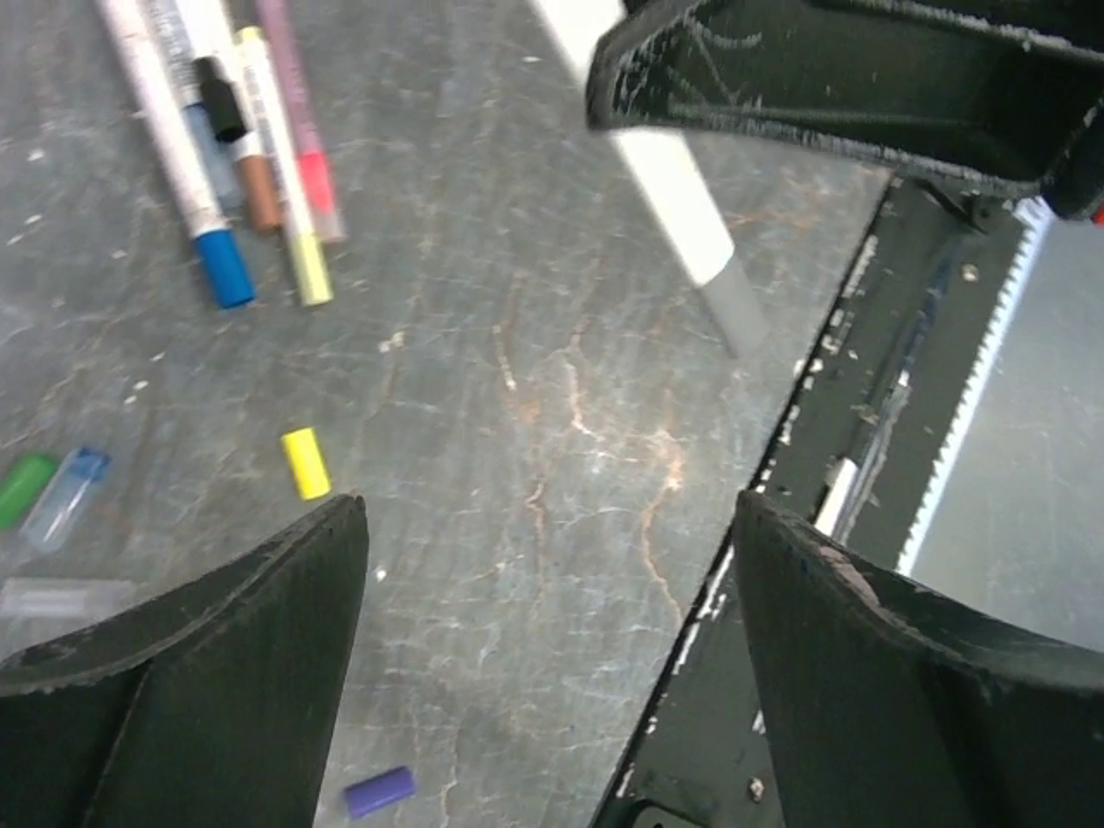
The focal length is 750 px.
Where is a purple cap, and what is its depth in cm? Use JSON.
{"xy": [385, 789], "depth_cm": 34.1}
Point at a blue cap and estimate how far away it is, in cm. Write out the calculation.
Location: (218, 249)
Opposite edges: (210, 232), (239, 304)
Size in pixels = √((239 - 210)² + (304 - 232)²) = 78 px
Actual size ≈ 3.2 cm
Distance = focal length · actual size / size in pixels = 750 · 3.2 / 78 = 30.8 cm
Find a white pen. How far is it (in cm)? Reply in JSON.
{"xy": [131, 33], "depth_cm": 30.2}
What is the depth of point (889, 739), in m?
0.079
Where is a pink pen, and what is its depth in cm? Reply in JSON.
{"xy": [314, 168], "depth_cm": 33.2}
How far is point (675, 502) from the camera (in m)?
0.407
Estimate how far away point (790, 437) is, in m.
0.436
